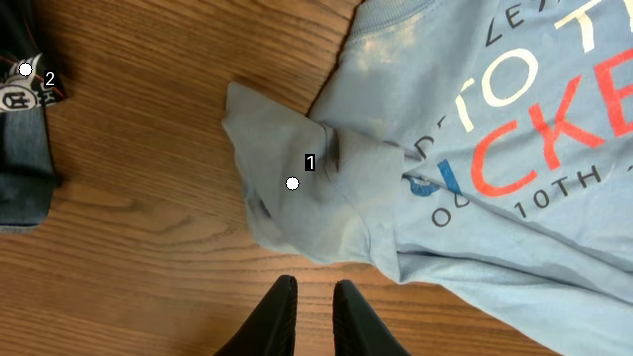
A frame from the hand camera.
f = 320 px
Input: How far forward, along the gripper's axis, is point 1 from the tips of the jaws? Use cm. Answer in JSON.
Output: {"estimate_cm": 12.1}
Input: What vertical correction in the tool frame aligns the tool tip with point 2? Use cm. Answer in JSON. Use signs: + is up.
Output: {"up_cm": 5.0}
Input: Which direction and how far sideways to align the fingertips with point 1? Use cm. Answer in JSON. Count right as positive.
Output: {"right_cm": -1.6}
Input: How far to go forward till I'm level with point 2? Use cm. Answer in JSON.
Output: {"estimate_cm": 10.2}
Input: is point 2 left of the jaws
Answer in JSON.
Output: {"estimate": true}
